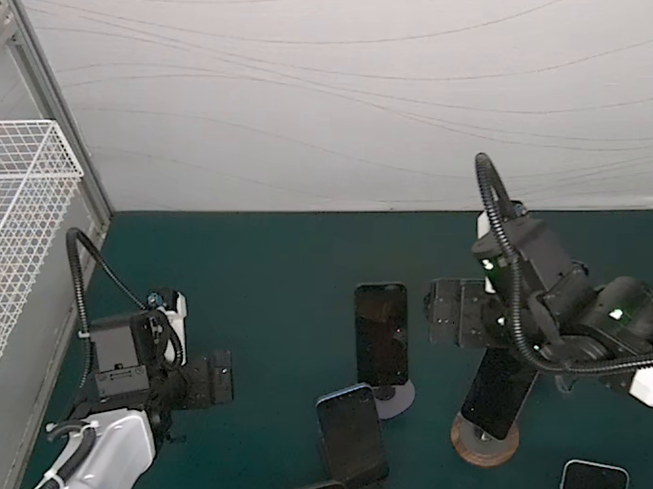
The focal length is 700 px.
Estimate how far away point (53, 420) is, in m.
0.98
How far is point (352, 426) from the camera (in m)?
0.82
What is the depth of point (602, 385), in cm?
54.2
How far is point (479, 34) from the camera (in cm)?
101.2
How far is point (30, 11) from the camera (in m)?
0.98
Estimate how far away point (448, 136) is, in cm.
117.5
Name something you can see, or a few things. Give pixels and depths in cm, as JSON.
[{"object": "black phone", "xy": [350, 428], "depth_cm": 82.2}, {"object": "wood ring phone stand", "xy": [477, 447], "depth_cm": 95.0}]
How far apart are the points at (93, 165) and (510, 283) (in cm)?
90.0
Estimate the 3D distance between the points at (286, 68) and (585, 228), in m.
0.58
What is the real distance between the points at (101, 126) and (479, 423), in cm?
76.4
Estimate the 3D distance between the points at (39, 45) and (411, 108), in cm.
55.5
